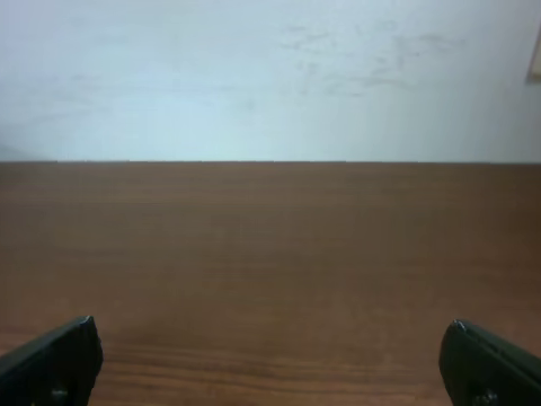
Where along the depth axis is point column 67, row 355, counting from the camera (cm)?
8.0

Depth estimate for point column 87, row 51, please. Answer in cm.
57.0

Which is nearer to the camera, would you say: point column 285, row 231 or point column 64, row 120?
point column 285, row 231

For this image, determine the depth of point column 496, row 279. Answer in cm.
36.1

For this image, determine the depth of point column 60, row 160. Answer in cm.
66.6

Point column 145, row 380 is less than 65 cm from camera, true? (Y/N)
Y

How far are point column 285, row 231 and point column 145, row 380 from each other (cm)?
22.8

